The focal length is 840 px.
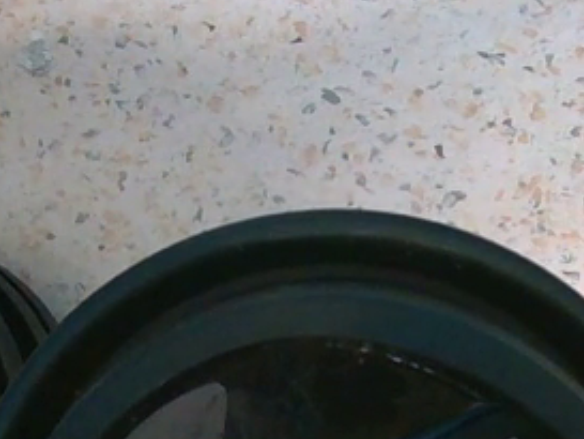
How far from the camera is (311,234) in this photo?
0.09 metres

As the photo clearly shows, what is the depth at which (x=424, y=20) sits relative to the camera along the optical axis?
0.681 ft

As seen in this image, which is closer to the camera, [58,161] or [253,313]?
[253,313]

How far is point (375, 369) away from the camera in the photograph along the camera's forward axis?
0.08m

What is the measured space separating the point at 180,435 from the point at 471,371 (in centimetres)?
3.0

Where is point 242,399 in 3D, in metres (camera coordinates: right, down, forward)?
(-0.005, 0.018, 0.083)

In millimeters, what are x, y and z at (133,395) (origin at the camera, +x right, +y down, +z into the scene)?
(-15, 17, 81)

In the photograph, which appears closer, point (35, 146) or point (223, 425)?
point (223, 425)

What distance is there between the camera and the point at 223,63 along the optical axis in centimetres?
20.9

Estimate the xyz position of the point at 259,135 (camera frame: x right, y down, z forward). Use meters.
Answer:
(-0.008, -0.020, 0.207)

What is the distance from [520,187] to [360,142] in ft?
0.13

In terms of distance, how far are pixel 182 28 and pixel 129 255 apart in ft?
0.19

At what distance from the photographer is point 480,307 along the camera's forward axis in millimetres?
85

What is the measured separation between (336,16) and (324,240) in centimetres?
13.1

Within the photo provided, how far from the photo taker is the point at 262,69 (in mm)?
208

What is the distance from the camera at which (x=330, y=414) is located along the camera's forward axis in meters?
0.08

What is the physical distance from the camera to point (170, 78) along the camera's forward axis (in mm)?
209

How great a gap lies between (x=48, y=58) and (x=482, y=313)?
0.522ft

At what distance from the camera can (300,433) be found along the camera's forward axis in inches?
3.27

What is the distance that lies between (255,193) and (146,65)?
0.136 ft
